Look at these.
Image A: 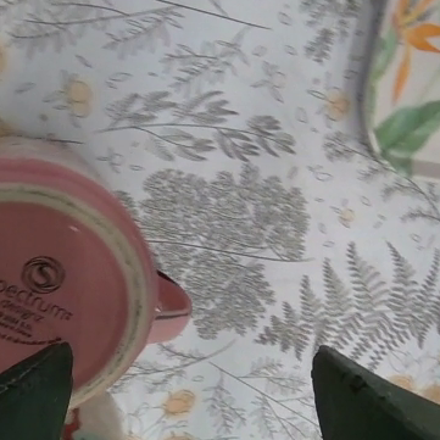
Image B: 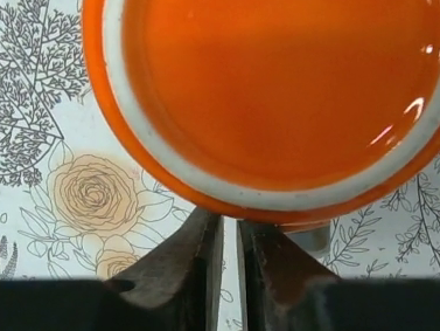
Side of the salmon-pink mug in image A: left.
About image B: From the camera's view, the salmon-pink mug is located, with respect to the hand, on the right.
